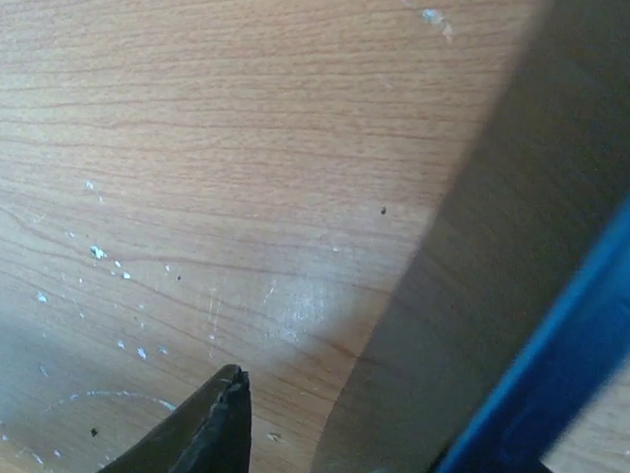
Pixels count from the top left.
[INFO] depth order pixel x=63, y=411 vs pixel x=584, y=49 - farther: pixel x=63, y=411
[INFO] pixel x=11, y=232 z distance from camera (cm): 21.8
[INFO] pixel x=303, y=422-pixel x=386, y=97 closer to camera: pixel x=386, y=97
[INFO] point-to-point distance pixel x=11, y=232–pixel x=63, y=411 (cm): 9.5
